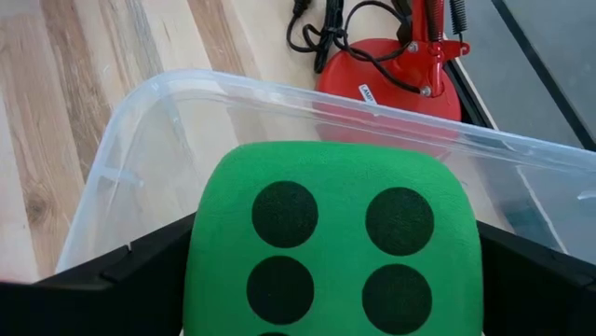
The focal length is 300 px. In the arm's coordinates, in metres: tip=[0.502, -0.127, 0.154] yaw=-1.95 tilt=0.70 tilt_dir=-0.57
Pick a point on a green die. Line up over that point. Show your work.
Green die: at (333, 252)
Going straight down, the gripper lands at: (327, 220)
Gap right in the image ≈ -0.009 m
Gap up in the image ≈ -0.013 m
Image right, in the arm's axes = (cos(yaw), sin(yaw)) = (cos(-1.95), sin(-1.95)) = (-0.370, -0.929)
Image up, in the arm's axes = (-sin(yaw), cos(yaw)) = (0.929, -0.370)
Move = gap right × image right + gap up × image up = -0.009 × (-0.370, -0.929) + (-0.013) × (0.929, -0.370) = (-0.009, 0.013) m
Goal = tip + move = (0.502, -0.127) + (-0.009, 0.013) = (0.493, -0.114) m
Distance to move = √((-0.009)² + 0.013²) = 0.016 m
Lined up to begin with (within 0.02 m)? 0.016 < 0.02, so yes
